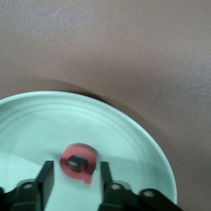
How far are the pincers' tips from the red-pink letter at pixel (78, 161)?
~0.5 inches.
